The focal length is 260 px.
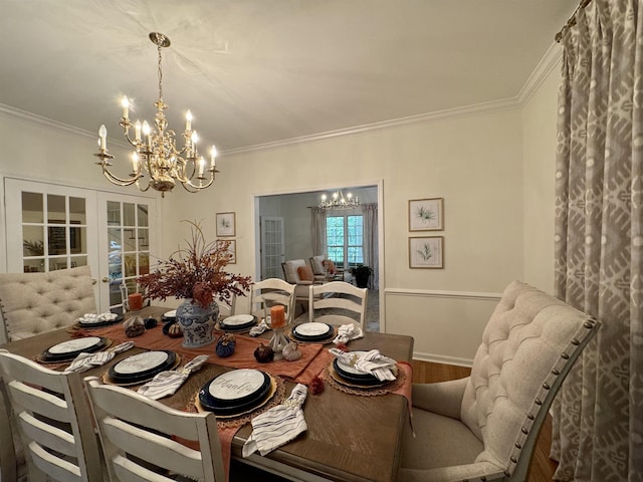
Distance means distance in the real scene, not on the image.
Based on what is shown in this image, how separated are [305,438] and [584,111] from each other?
208 cm

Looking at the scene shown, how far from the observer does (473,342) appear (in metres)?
2.69

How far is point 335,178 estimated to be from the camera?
3.22 m

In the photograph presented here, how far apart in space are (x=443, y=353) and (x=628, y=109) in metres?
2.43

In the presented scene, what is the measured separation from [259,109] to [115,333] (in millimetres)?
2224

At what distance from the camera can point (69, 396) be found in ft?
2.75

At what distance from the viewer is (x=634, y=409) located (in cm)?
104

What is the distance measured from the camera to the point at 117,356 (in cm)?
143

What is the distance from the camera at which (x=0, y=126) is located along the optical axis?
8.09 ft

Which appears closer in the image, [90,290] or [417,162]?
[90,290]

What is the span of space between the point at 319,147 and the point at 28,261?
3291 millimetres

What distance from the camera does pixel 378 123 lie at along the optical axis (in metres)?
2.94

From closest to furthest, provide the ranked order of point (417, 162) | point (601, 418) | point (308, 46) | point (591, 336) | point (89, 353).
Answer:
point (591, 336), point (601, 418), point (89, 353), point (308, 46), point (417, 162)

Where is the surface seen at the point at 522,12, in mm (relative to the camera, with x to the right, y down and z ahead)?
(1155, -1310, 1514)

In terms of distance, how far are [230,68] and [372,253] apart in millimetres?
6075

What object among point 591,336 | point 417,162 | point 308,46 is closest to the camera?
point 591,336

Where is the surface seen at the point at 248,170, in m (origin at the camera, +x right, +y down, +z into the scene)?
(-1.01, -0.98, 3.67)

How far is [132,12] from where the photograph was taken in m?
1.46

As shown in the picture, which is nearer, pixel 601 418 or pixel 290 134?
pixel 601 418

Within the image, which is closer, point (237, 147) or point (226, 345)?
point (226, 345)

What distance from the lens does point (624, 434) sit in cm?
112

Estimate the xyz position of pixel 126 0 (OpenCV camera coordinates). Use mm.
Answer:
(-1026, -1263, 1387)

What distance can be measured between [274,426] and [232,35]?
81.8 inches
